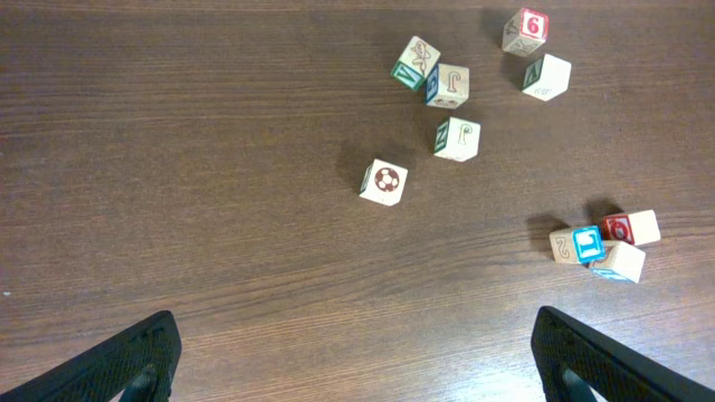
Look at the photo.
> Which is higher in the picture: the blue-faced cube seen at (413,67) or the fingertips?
the blue-faced cube seen at (413,67)
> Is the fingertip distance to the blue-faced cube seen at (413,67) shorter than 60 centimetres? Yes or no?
yes
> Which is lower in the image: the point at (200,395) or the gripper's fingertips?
the point at (200,395)
